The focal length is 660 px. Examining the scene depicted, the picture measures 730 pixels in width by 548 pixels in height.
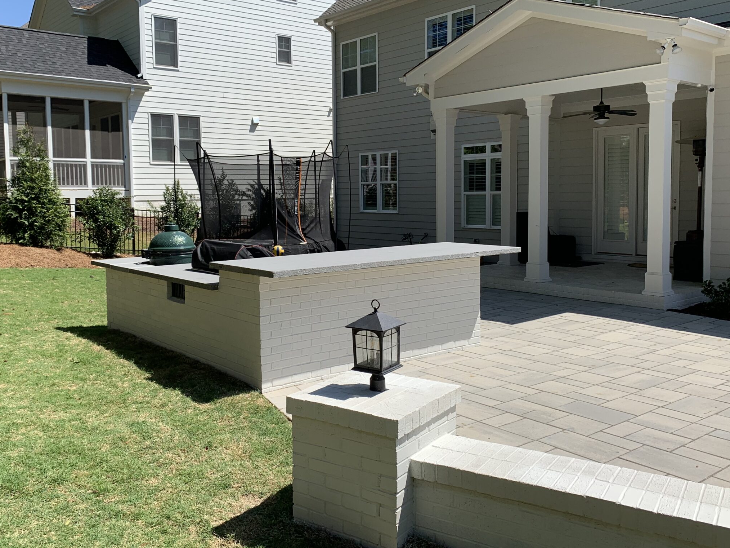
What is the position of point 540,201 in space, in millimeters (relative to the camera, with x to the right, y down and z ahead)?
(2671, -1102, 10087)

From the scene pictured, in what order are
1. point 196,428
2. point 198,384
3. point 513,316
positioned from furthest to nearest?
1. point 513,316
2. point 198,384
3. point 196,428

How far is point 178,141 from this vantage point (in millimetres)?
19750

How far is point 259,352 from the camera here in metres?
5.35

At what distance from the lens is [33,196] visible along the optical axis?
13.2 metres

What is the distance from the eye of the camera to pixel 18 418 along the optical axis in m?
4.83

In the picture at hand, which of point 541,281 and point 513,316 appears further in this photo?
point 541,281

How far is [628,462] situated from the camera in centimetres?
396

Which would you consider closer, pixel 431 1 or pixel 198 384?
pixel 198 384

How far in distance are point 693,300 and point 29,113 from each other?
770 inches

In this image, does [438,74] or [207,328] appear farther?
[438,74]

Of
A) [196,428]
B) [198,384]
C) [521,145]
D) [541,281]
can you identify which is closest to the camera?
[196,428]

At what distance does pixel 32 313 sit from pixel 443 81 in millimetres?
7353

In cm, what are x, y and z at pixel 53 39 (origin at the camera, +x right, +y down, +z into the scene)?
(-885, -666, 1848)

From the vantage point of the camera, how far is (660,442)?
14.1ft

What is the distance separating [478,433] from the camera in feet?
14.5

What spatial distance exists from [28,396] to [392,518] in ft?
11.6

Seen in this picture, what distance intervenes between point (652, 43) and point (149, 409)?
7.40 metres

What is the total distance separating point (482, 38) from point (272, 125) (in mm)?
12438

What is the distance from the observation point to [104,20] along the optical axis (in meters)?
20.7

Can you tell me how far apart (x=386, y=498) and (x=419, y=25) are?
1347 centimetres

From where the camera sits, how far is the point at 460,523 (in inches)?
125

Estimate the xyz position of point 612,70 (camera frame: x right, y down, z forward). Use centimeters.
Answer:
(332, -274, 886)
